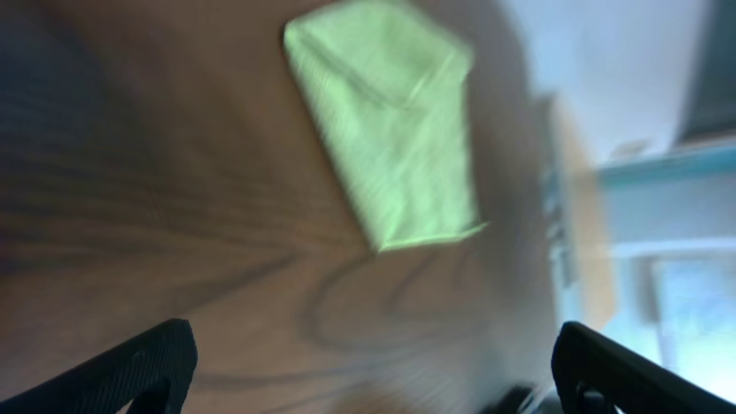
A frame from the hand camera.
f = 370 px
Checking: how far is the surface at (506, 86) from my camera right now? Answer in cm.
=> ~76.5 cm
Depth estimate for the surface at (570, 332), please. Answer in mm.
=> ~88 mm
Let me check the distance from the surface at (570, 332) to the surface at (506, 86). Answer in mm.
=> ~767 mm
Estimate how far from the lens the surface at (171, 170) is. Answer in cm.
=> ~17.4 cm
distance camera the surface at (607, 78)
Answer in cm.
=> ~94.1 cm
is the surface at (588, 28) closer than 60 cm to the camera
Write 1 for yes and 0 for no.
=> 0
